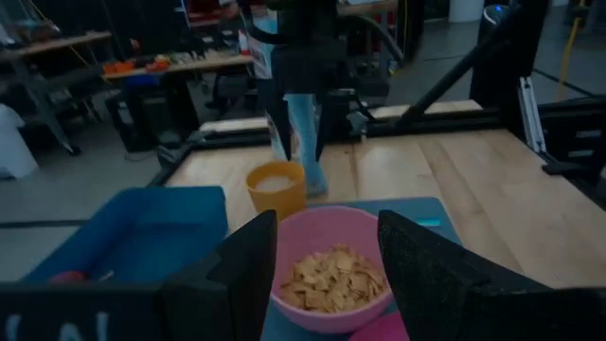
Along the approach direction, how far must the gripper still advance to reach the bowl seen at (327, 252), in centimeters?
about 23 centimeters
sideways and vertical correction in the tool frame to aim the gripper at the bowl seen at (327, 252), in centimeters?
2 centimeters to the right and 16 centimeters down
